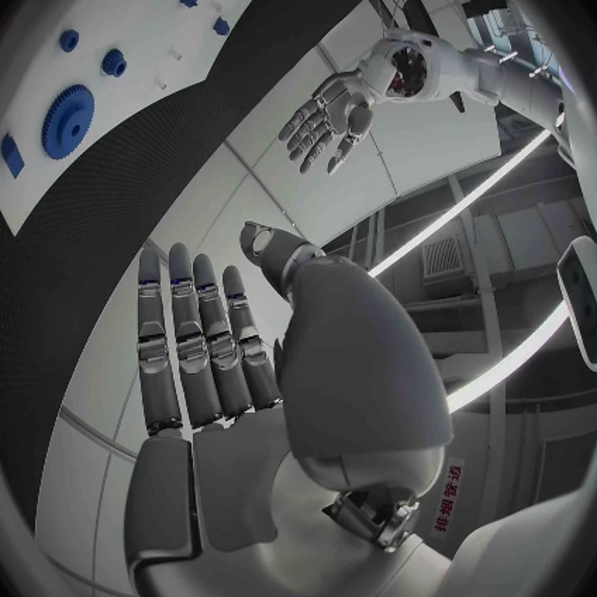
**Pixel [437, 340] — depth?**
Pixel [437, 340] sits about 1.95 metres away.

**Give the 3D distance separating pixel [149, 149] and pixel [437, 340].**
~2.68 metres

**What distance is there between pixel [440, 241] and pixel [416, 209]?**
approx 0.84 metres

